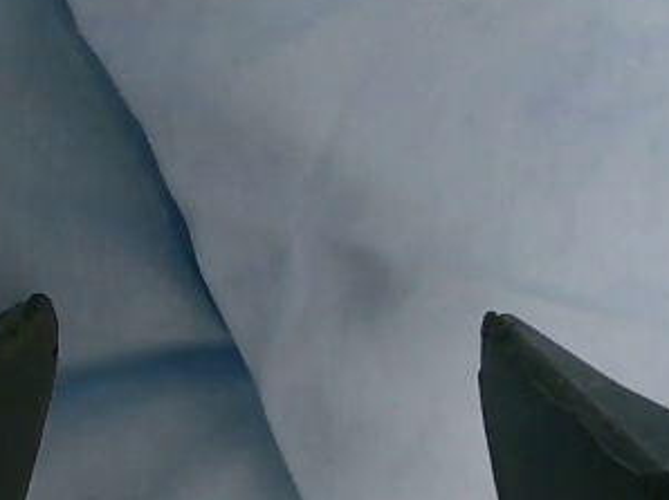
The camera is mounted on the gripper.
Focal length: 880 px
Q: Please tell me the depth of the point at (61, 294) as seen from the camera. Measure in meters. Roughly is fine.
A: 0.18 meters
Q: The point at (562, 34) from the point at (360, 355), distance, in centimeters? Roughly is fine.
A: 10 centimeters
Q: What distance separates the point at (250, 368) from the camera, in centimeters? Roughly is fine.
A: 21 centimeters
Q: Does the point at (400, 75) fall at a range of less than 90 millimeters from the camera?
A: no
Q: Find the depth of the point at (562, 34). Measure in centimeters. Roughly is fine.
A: 22 centimeters
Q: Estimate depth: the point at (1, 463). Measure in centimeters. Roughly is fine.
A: 12 centimeters
